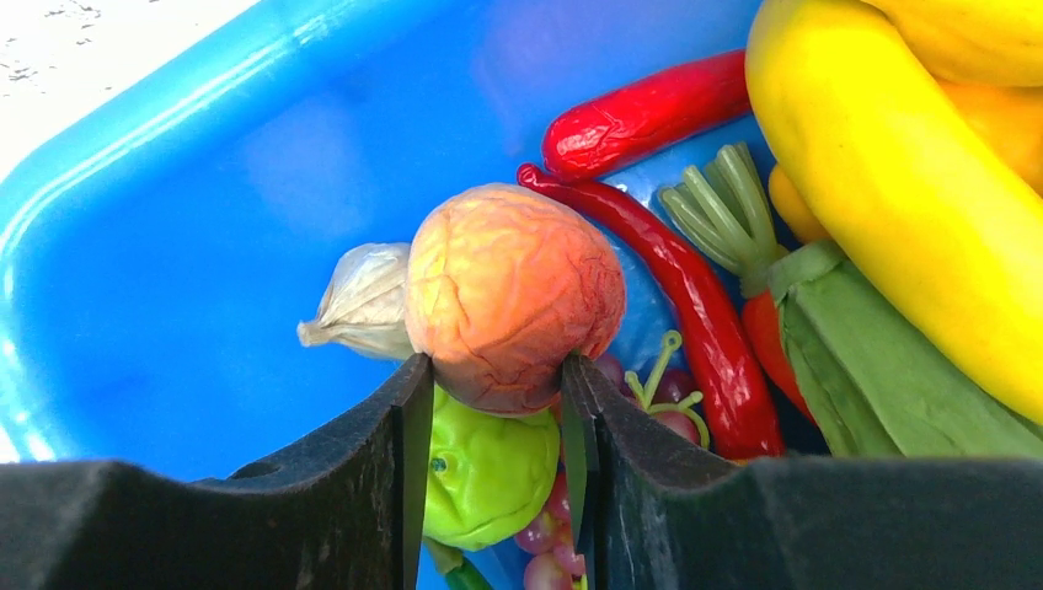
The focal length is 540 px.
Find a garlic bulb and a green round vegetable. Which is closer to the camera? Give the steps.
Garlic bulb: pixel (363, 301), depth ≈ 18.9 cm
Green round vegetable: pixel (491, 473), depth ≈ 16.6 cm
Depths: 16.6 < 18.9
Answer: green round vegetable
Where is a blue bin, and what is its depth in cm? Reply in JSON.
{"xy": [186, 221], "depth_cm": 12.8}
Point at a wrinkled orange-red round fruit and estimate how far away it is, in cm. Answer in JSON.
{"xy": [509, 295], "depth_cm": 12.9}
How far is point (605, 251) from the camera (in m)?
0.15
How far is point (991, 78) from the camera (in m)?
0.12
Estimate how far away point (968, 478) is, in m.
0.03
